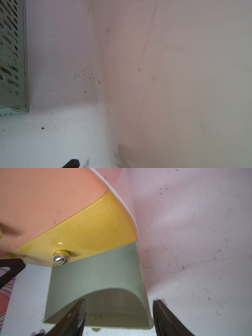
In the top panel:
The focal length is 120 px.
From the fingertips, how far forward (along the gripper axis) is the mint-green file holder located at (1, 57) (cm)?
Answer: about 10.8 cm
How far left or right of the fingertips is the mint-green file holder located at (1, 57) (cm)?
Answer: left 18.0 cm
